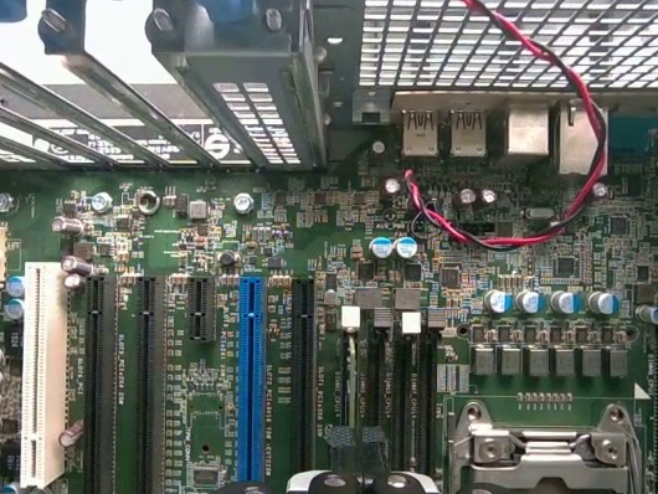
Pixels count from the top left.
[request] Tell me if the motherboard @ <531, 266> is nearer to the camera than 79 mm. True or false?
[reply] False.
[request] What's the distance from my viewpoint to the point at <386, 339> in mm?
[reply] 189
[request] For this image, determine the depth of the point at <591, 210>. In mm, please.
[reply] 195
